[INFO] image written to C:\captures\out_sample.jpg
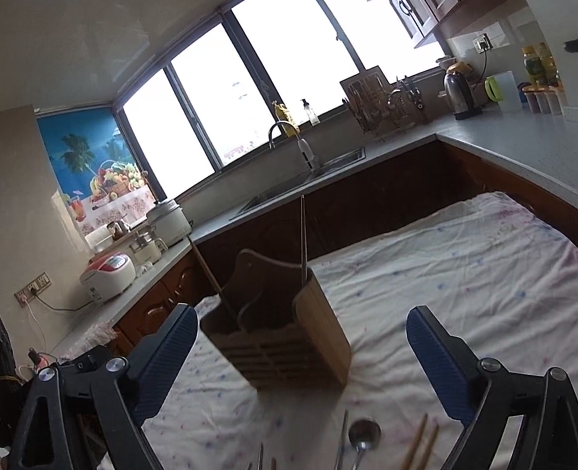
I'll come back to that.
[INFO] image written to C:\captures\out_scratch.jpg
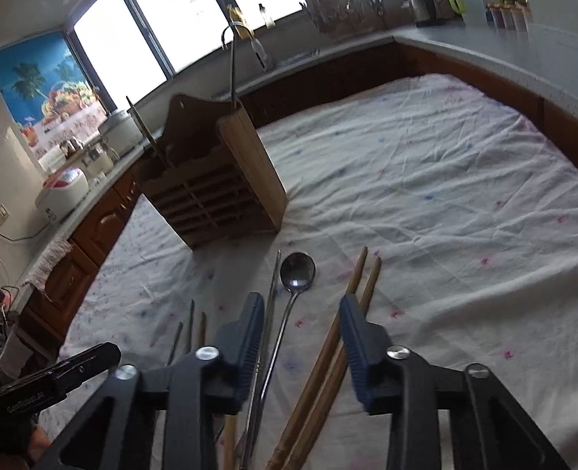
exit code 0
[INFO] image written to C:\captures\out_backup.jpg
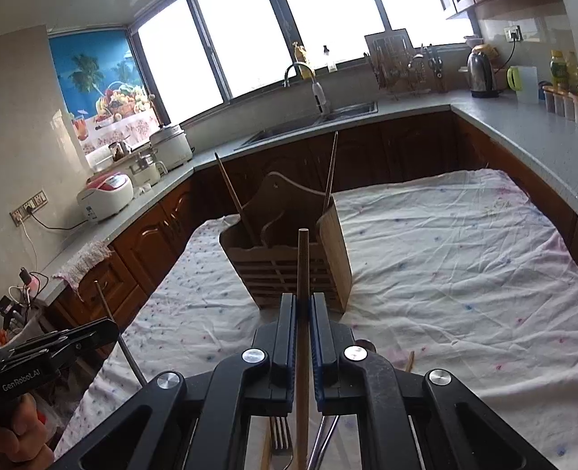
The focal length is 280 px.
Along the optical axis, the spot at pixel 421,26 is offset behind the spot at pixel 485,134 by 644 millimeters.
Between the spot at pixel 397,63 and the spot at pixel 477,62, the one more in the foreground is the spot at pixel 477,62.
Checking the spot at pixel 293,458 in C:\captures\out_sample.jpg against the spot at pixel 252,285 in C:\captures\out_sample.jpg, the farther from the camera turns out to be the spot at pixel 252,285 in C:\captures\out_sample.jpg.
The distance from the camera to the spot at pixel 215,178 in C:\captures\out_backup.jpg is 1552 millimeters.
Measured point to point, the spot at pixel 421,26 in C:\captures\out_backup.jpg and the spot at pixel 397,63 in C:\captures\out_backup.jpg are 528 millimeters apart.
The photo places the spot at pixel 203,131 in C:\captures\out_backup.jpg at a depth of 2095 millimeters.
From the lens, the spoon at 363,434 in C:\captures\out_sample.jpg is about 217 millimeters away.
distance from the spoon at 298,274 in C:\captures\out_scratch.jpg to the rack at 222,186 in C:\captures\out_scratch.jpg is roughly 127 millimeters
